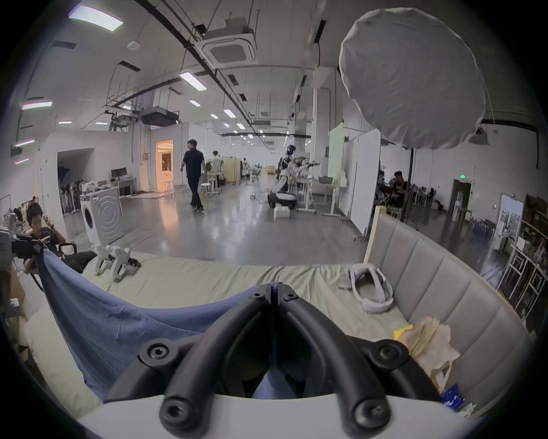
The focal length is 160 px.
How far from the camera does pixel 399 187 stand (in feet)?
9.58

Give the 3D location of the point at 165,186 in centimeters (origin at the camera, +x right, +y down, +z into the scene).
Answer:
(-459.3, -143.4, 582.6)

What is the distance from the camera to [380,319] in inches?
20.24

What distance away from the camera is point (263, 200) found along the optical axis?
4681mm

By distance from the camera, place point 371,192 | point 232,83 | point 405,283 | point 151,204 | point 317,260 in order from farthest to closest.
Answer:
point 232,83
point 151,204
point 371,192
point 317,260
point 405,283

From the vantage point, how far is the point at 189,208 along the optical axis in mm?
3768

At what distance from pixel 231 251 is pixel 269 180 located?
487.9 cm

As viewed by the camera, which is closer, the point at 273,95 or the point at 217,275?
the point at 217,275

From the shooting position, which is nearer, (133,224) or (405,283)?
(405,283)

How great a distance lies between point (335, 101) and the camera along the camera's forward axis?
453.8cm

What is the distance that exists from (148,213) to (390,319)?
4.54 m

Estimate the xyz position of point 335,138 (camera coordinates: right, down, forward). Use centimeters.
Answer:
(150.6, -200.2, 348.4)

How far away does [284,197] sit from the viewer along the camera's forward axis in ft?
12.32

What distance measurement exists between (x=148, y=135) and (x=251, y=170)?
5.10m

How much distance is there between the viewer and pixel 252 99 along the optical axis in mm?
5822

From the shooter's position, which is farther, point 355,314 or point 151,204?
point 151,204

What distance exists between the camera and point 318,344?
0.05 meters

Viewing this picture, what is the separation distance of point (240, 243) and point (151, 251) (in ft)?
4.19

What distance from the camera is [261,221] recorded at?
311.9 centimetres

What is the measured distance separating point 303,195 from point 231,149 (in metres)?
4.02

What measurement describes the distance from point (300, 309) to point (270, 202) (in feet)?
12.86

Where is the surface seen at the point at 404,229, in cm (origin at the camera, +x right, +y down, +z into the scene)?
(61.8, 4.3, 61.1)

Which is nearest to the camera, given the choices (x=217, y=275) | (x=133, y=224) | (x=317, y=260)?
(x=217, y=275)
